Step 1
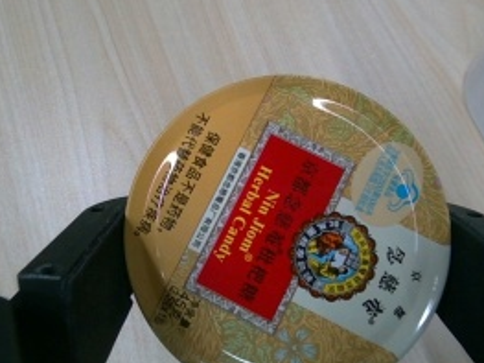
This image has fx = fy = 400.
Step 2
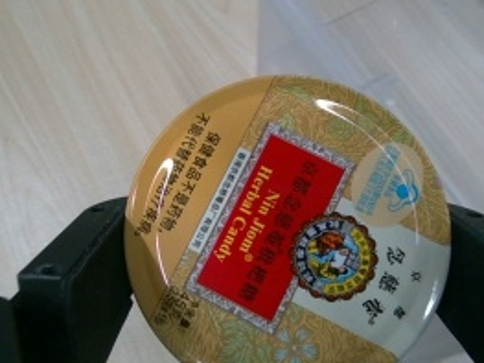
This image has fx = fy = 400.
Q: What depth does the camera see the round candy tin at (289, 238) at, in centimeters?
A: 8.1 cm
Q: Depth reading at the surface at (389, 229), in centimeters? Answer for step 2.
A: 8.1 cm
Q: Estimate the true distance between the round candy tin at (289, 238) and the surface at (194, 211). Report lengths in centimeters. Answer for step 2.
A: 2.0 cm
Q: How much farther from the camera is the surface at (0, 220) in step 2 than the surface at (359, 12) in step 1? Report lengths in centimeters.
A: 3.5 cm
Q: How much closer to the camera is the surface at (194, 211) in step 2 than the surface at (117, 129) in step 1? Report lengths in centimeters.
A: 10.1 cm
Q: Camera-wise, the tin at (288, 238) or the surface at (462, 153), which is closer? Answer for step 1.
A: the tin at (288, 238)
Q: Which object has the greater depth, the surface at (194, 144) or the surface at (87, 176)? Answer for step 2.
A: the surface at (87, 176)
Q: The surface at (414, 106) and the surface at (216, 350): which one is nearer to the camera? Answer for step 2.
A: the surface at (216, 350)
